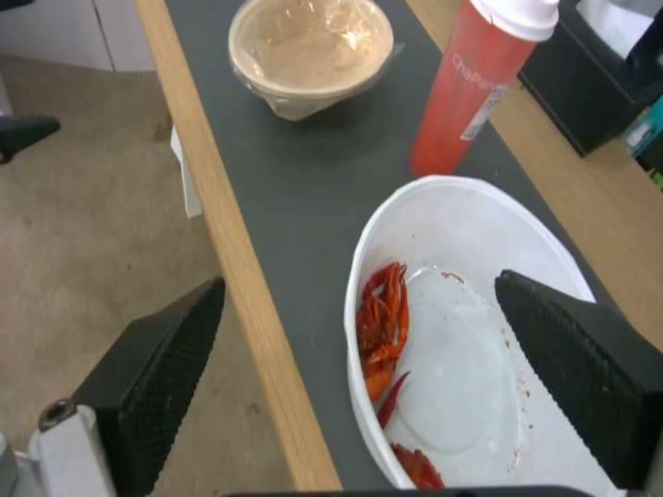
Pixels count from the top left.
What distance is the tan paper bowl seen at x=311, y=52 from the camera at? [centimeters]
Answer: ~45.0 centimeters
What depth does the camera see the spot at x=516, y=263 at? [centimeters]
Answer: ~34.4 centimeters
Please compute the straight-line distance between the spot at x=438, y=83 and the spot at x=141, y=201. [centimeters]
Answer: ~112.0 centimeters
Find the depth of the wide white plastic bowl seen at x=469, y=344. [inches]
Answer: ~14.2 inches
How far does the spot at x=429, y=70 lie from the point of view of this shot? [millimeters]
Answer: ~537 millimeters
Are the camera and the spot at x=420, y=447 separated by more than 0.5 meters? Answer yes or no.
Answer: no
